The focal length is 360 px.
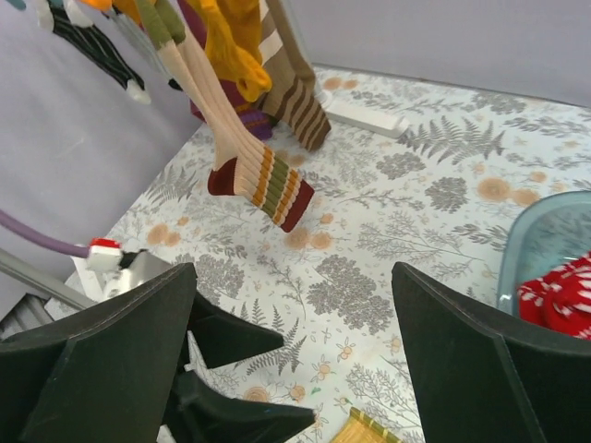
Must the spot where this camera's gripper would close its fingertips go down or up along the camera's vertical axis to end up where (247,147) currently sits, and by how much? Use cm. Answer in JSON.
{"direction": "up", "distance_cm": 9.3}

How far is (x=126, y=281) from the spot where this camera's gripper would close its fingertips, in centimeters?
12.0

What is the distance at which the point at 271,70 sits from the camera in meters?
0.487

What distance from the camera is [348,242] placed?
20.87 inches

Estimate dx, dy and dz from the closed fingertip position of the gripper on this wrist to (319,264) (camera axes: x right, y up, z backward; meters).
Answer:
(0.036, -0.037, -0.377)

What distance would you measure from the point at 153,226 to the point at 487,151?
1.915 ft

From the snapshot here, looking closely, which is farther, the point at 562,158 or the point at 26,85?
the point at 26,85

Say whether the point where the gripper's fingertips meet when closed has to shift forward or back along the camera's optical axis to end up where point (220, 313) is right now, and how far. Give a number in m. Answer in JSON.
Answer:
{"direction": "forward", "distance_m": 0.176}

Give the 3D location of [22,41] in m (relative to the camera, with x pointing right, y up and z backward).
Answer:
(-0.419, 0.283, -0.551)

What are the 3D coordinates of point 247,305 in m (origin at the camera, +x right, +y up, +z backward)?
(-0.071, -0.116, -0.532)

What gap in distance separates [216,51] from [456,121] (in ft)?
1.324

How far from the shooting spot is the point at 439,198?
20.40 inches

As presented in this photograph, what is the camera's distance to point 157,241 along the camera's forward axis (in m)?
0.662

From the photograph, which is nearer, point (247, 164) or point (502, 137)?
point (247, 164)

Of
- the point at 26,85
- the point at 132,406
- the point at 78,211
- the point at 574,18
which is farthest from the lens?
the point at 78,211

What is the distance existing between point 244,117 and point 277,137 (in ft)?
0.291

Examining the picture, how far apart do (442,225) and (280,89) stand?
0.963 feet

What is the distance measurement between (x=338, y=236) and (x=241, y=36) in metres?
0.295

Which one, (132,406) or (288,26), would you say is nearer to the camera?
(132,406)

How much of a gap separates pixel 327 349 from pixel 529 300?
23.4 cm

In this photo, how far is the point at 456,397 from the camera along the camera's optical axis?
0.295 feet

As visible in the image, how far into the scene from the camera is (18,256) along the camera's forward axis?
0.649 m

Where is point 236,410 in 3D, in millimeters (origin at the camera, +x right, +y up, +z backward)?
(-39, -121, -236)

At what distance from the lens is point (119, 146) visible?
28.20 inches

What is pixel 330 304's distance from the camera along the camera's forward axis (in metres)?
0.490

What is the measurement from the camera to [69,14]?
0.462 meters

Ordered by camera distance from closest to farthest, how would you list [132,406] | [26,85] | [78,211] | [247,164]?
[132,406] < [247,164] < [26,85] < [78,211]
